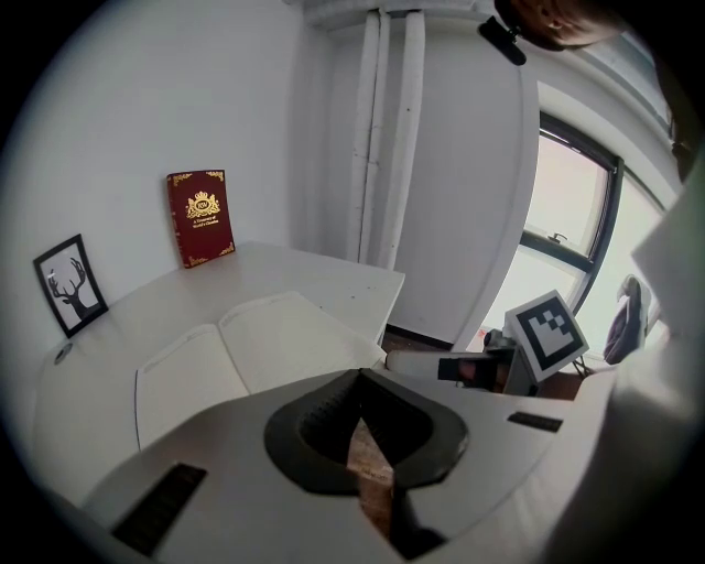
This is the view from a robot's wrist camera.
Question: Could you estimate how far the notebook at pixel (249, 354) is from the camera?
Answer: 17.7 cm.

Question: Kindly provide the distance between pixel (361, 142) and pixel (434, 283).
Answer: 79.8 cm.

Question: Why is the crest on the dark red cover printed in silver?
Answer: The crest on the dark red cover is actually gold, not silver.

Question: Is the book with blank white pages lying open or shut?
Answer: Lying open

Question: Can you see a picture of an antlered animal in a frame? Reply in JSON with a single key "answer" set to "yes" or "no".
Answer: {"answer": "yes"}

